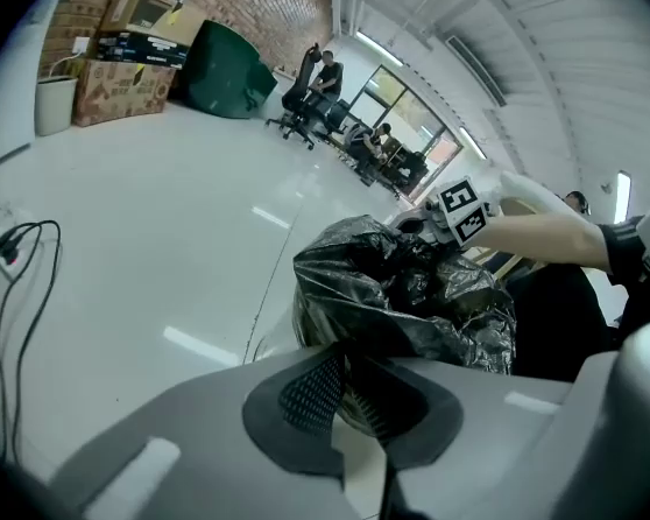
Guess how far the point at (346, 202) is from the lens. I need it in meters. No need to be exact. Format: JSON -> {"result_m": 1.3}
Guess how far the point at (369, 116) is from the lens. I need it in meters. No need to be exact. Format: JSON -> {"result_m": 3.9}
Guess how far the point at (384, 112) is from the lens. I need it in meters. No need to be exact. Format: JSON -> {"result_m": 3.8}
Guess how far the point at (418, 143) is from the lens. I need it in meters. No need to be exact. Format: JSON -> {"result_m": 4.2}
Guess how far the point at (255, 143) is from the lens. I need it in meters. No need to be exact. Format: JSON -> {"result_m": 1.2}
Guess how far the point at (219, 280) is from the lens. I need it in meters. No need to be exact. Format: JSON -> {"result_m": 0.4}
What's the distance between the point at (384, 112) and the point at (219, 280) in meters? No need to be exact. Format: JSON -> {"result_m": 5.6}
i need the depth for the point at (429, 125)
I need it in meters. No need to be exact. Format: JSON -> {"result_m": 3.8}
